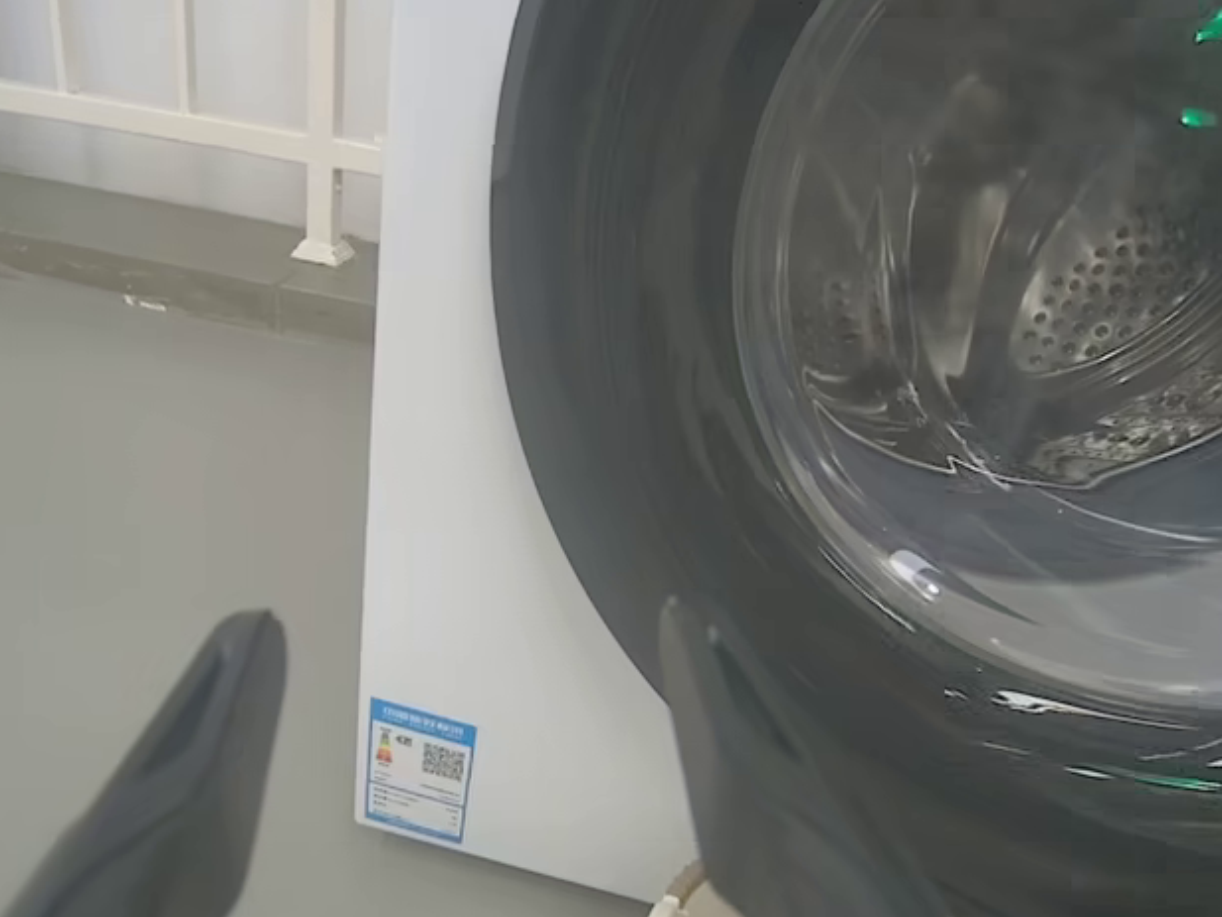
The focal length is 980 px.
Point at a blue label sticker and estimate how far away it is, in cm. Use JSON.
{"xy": [422, 769], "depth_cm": 60.1}
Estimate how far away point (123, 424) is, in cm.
113.0
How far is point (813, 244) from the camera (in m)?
0.427
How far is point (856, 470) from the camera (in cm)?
46.2
